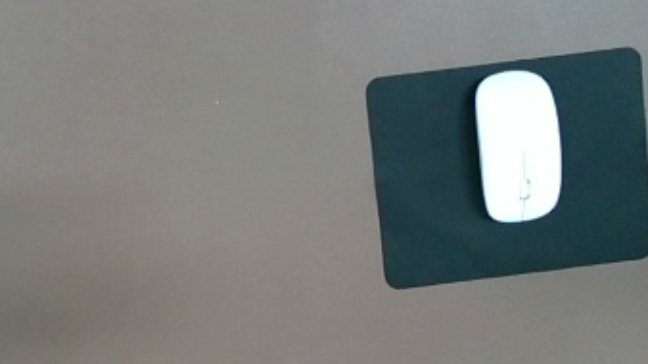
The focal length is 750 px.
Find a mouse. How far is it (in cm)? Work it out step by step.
Location: (516, 108)
Endpoints: (512, 72), (526, 220)
Apparent span = √((526 - 512)² + (220 - 72)²) = 149 px
Real span ≈ 11.2 cm
Depth = focal length · real span / apparent span = 750 · 11.2 / 149 = 56.4 cm
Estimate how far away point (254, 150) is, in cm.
55.2
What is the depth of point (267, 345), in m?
0.570
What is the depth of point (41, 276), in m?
0.562
